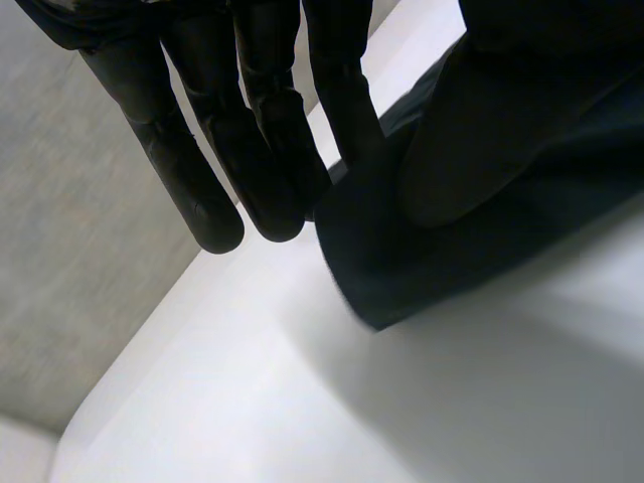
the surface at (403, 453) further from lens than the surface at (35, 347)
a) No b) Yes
a
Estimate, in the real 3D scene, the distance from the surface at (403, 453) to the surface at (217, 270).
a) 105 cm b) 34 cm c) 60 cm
b
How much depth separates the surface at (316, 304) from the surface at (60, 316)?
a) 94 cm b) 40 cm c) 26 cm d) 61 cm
c
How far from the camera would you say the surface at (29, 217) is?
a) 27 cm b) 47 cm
b
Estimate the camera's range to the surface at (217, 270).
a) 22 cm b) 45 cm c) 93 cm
b
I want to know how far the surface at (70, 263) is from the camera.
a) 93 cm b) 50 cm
b
